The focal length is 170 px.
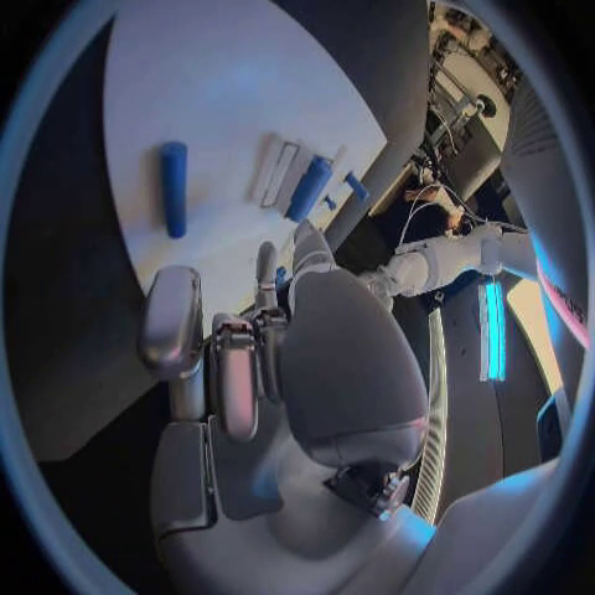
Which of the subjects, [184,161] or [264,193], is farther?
[264,193]

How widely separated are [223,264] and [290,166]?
0.11m

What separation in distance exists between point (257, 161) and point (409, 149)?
57.2cm

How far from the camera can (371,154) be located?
0.782ft

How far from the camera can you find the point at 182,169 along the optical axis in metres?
0.07

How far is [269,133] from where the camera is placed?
10.2 cm

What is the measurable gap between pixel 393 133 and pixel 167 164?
378 mm

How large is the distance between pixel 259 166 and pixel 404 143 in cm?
45.1

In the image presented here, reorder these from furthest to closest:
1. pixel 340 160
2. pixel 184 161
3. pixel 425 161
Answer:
1. pixel 425 161
2. pixel 340 160
3. pixel 184 161

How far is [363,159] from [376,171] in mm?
138

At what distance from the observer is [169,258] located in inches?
4.53

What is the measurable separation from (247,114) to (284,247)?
20.6cm

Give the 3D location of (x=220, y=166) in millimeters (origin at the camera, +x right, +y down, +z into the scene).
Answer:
(-51, -72, 96)

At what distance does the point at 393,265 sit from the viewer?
0.37 m

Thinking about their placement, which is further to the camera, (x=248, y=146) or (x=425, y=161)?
(x=425, y=161)

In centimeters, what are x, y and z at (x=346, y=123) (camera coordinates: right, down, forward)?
(6.0, -15.7, 14.3)

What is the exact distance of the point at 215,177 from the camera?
9.9 cm

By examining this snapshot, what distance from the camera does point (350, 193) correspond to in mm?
329

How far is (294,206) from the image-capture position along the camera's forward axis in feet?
0.54

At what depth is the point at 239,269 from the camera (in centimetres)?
22.1

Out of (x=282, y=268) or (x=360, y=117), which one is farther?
(x=282, y=268)

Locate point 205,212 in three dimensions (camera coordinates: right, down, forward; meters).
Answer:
(-0.069, -0.053, 0.114)

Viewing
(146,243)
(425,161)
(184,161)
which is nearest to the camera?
(184,161)
